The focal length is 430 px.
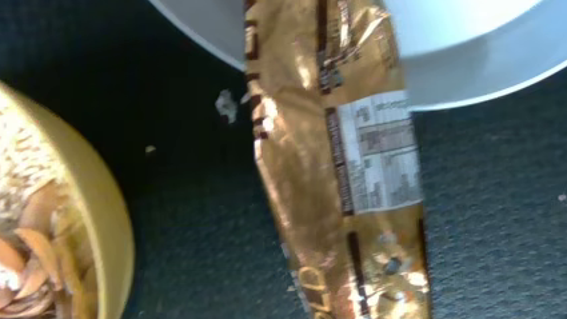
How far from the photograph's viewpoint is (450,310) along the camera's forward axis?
0.14 meters

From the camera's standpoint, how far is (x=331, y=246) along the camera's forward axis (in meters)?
0.12

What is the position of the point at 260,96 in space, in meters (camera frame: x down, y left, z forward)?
(-0.016, 0.006, 0.117)

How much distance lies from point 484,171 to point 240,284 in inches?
3.70

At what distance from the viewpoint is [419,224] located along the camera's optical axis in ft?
0.37

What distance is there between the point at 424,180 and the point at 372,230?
0.04m

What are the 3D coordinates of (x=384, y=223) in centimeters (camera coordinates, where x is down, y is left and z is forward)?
(1.7, -2.7, 11.4)

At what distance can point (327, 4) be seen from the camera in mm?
115

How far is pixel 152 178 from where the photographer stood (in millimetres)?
152

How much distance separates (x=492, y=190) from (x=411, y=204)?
5.0 centimetres

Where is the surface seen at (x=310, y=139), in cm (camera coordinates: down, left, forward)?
(-0.5, -0.7, 11.6)

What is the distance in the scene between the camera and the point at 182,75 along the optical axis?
0.497ft

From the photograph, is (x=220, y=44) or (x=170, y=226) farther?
(x=170, y=226)

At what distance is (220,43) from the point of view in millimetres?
131

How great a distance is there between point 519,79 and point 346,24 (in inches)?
2.14

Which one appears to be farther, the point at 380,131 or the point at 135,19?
the point at 135,19

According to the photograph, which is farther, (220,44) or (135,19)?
(135,19)

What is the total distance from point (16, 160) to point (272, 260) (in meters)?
0.08

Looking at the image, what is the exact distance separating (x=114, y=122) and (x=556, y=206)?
156 millimetres

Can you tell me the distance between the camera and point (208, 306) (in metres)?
0.15

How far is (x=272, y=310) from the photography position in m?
0.15
